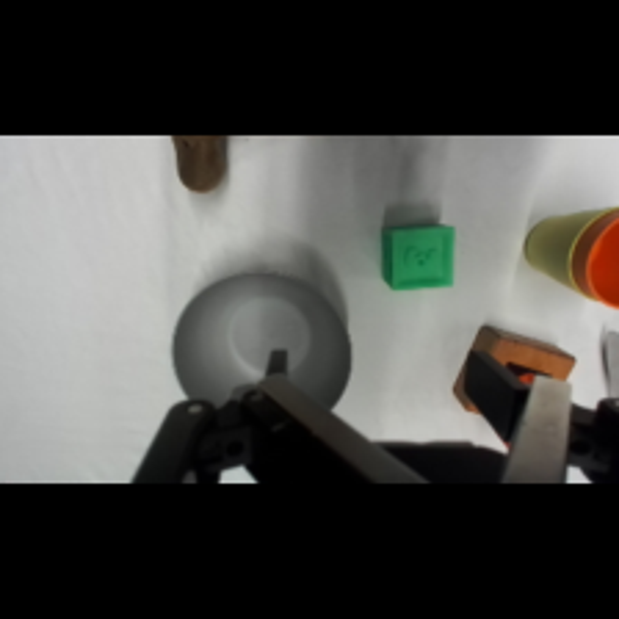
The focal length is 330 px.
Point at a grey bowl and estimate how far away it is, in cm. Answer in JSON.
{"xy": [261, 338], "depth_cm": 37.7}
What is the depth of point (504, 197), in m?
0.336
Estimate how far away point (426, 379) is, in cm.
39.1
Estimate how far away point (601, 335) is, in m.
0.374
